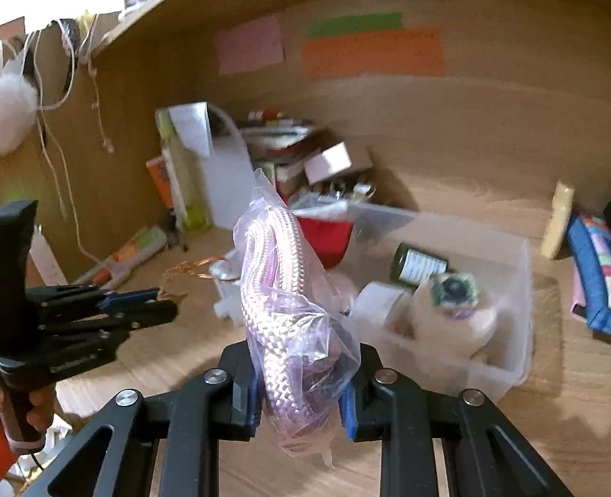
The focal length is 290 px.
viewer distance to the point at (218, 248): 43.2 cm
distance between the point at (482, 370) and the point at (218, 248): 38.4 cm
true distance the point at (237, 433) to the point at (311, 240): 19.6 cm
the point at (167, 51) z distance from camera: 42.6 cm
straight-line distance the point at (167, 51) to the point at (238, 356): 59.2 cm
